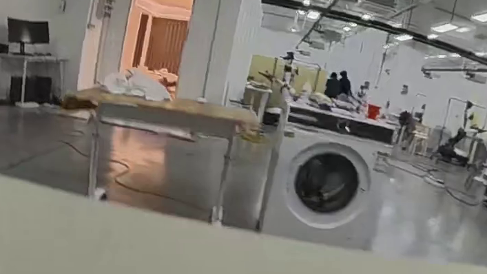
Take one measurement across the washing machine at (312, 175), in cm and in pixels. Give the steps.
True size ≈ 60.7 cm
Opposite edges: (273, 167), (380, 189)
Apparent size = √((380 − 273)² + (189 − 167)²) = 109 px
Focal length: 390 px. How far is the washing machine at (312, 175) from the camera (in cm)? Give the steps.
Distance = focal length × true size ÷ apparent size = 390 × 60.7 ÷ 109 = 217.2 cm
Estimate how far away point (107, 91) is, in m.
2.00
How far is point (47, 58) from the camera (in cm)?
512.6
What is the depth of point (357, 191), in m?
2.15
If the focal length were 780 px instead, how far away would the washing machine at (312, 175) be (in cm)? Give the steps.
Distance = focal length × true size ÷ apparent size = 780 × 60.7 ÷ 109 = 434.4 cm
